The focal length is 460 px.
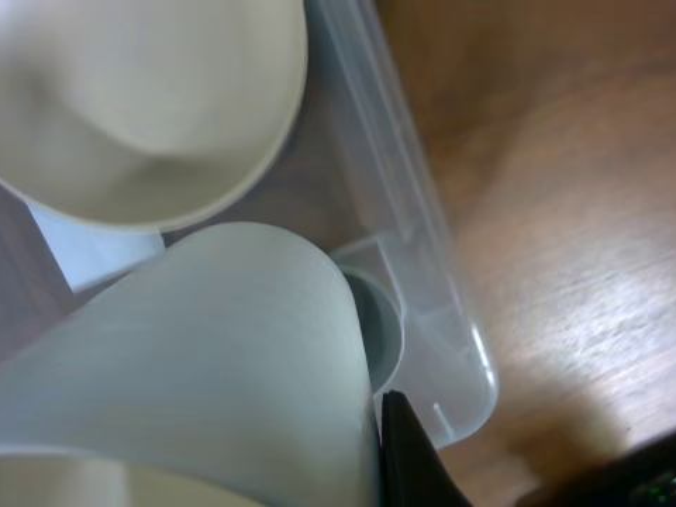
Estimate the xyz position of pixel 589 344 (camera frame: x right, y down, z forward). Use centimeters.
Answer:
(21.1, 7.6, 36.6)

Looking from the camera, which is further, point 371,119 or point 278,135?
point 371,119

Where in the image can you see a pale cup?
(182, 368)

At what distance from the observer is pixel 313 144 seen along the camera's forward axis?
33.1cm

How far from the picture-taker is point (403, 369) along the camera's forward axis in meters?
0.359

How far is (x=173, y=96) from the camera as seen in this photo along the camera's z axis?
0.994ft

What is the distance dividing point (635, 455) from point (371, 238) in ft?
1.019

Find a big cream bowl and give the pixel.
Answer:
(111, 99)

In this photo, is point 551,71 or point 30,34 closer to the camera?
point 30,34

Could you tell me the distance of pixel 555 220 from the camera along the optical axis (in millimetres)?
349

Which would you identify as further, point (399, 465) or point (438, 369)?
point (438, 369)

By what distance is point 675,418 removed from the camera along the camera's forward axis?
381 mm

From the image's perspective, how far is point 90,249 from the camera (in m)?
0.333

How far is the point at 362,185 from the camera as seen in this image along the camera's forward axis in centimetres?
33.8

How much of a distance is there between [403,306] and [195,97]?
0.207 meters

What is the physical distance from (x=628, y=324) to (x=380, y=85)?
0.932 feet

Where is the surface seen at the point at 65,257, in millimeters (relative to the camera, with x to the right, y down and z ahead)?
(-188, 2, 333)

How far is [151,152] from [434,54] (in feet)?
0.684

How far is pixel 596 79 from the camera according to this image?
0.336m

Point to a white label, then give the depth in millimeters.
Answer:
(86, 249), 333 millimeters
